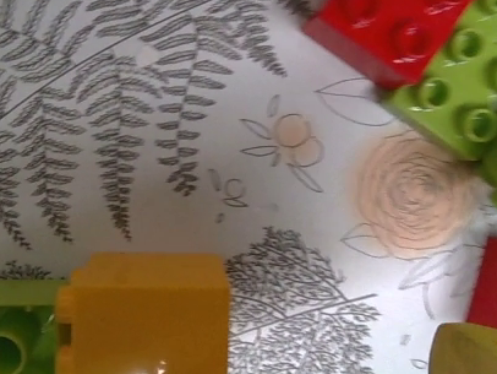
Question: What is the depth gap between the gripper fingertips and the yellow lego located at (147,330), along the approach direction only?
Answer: About 1.6 centimetres.

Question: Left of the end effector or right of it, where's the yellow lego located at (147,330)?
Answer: Left.

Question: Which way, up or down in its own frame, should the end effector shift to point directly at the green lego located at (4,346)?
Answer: Down.

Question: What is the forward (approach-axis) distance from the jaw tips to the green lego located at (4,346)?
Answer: About 2.7 centimetres.

